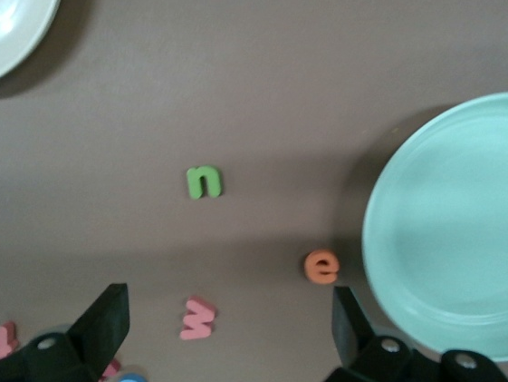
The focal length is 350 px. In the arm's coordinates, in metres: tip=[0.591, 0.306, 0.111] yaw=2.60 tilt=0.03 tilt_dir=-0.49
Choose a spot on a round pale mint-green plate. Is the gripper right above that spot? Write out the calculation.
Round pale mint-green plate: pixel (455, 223)
Where the gripper would land: (246, 225)
Error right in the image ≈ 0.161 m
Error up in the image ≈ 0.002 m
Image right, in the arm's axes = (cos(yaw), sin(yaw)) = (cos(2.60), sin(2.60)) = (-0.857, 0.516)
Image up, in the arm's axes = (-sin(yaw), cos(yaw)) = (-0.516, -0.857)
Move = error right × image right + error up × image up = 0.161 × (-0.857, 0.516) + 0.002 × (-0.516, -0.857) = (-0.139, 0.081) m
Goal = tip + move = (0.591, 0.306) + (-0.139, 0.081) = (0.452, 0.387) m
Length of the move = √((-0.139)² + 0.081²) = 0.161 m
Lined up (within 0.02 m)? 0.161 ≥ 0.02, so no
